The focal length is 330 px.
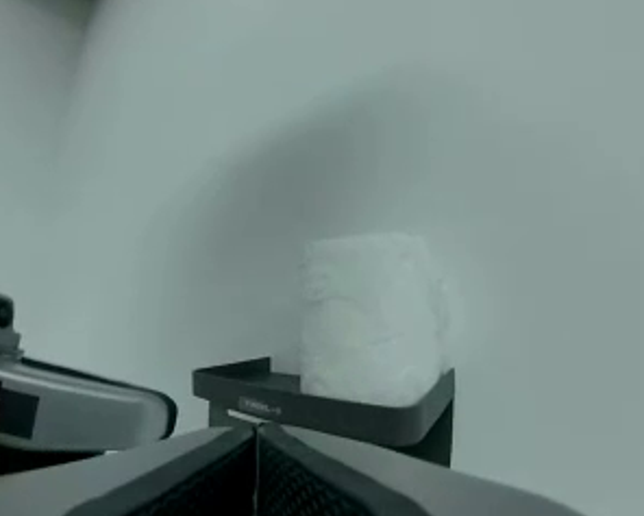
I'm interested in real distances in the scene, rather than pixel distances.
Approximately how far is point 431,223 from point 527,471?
197mm

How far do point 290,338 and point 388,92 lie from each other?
0.252 m

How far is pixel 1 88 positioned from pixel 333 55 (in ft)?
4.250

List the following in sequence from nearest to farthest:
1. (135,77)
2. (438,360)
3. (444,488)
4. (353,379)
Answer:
(444,488) < (353,379) < (438,360) < (135,77)

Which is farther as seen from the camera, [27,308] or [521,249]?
[27,308]

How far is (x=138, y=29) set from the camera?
65.9 cm

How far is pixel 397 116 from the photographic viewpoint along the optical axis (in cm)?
28.3

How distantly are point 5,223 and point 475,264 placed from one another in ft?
4.094

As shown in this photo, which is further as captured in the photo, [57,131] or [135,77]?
[57,131]

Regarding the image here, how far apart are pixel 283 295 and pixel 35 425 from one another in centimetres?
24.9

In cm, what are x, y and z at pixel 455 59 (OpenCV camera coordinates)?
(12.0, -16.8, 25.7)

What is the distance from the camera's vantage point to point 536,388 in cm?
20.6

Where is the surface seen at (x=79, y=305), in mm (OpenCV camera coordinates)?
(-567, 116, 639)

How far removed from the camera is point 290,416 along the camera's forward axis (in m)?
0.186

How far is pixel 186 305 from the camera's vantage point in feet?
1.363

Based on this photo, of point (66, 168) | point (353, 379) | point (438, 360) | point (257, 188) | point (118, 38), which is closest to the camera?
point (353, 379)

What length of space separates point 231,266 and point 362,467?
321 millimetres

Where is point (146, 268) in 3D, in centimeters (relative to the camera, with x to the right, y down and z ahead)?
(-28.2, 1.8, 48.2)

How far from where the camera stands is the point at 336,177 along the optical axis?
12.25 inches

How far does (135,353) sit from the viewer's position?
1.565 ft

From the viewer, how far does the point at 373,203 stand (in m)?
0.288

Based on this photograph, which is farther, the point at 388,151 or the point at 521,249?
the point at 388,151

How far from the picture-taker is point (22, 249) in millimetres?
804
